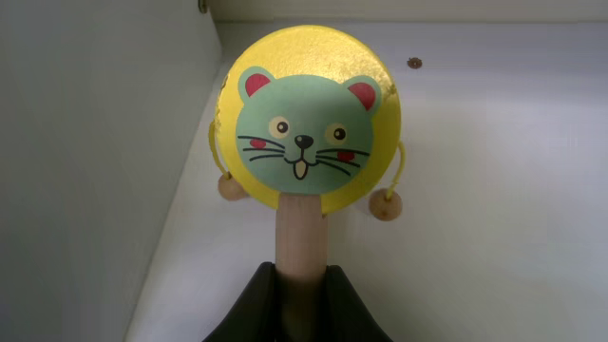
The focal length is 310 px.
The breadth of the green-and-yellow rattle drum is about 5 cm.
